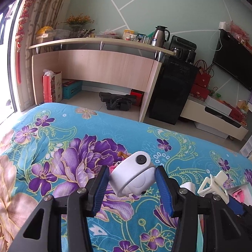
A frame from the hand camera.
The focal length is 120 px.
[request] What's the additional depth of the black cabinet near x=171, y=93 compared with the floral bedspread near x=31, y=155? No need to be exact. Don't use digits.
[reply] Nine hundred twenty-one millimetres.
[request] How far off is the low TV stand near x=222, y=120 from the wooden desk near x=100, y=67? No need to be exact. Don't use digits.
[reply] One thousand six hundred thirty-nine millimetres.
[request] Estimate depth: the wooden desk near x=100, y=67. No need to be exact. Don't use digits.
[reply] One thousand two hundred fifty-five millimetres.
